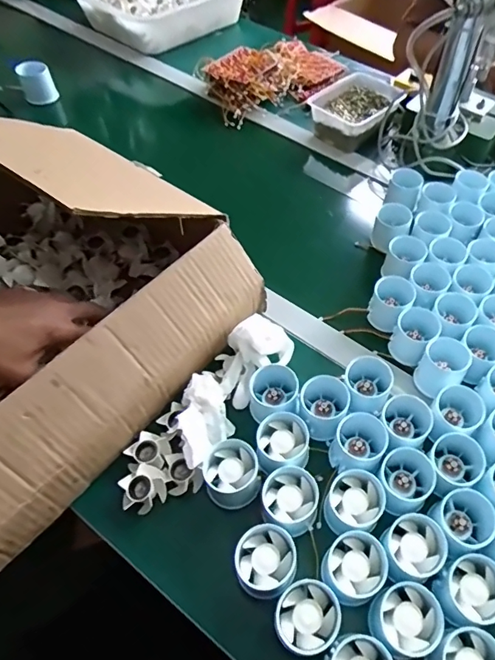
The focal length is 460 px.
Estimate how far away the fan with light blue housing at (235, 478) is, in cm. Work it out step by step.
Edges: (231, 438), (231, 510)
Actual size ≈ 7.1 cm
Apparent size = 510 - 438 = 72 px
Depth = focal length * actual size / apparent size = 460 * 7.1 / 72 = 45.4 cm
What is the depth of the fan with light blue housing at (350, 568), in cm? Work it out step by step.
Edges: (354, 530), (354, 606)
Actual size ≈ 6.8 cm
Apparent size = 606 - 530 = 76 px
Depth = focal length * actual size / apparent size = 460 * 6.8 / 76 = 41.2 cm
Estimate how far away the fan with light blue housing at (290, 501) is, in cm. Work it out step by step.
Edges: (292, 465), (293, 537)
Actual size ≈ 6.9 cm
Apparent size = sqrt((293 - 292)^2 + (537 - 465)^2) = 72 px
Depth = focal length * actual size / apparent size = 460 * 6.9 / 72 = 44.1 cm
